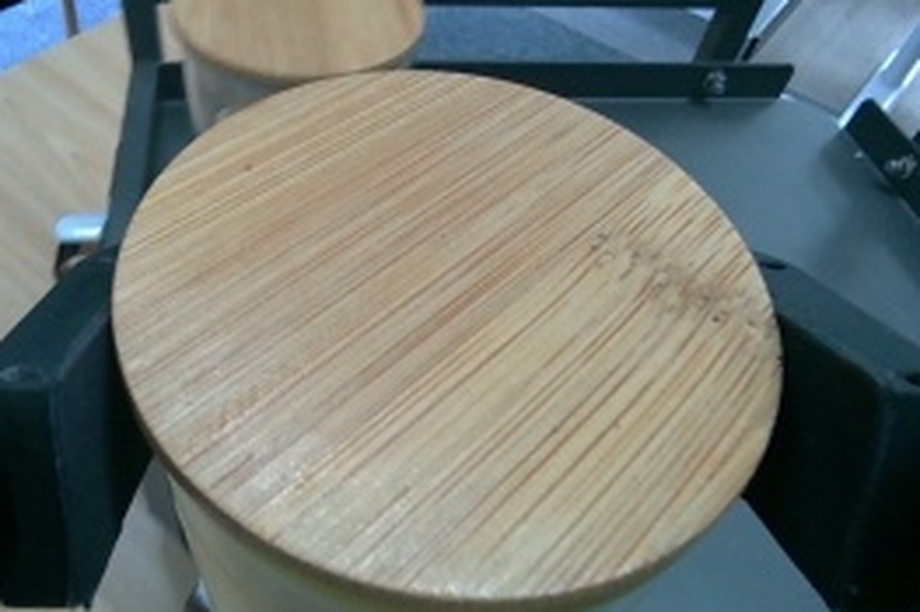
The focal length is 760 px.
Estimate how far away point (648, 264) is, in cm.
6.7
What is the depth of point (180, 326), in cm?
6.1
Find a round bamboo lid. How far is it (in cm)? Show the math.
Pixel: (446, 337)
Endpoints: (121, 269), (773, 414)
Size in pixels = sqrt((773 - 121)**2 + (414 - 269)**2) = 668 px
Actual size ~ 5.4 cm
Distance from the camera = focal length * actual size / size in pixels = 760 * 5.4 / 668 = 6.1 cm
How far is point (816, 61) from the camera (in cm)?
166.6
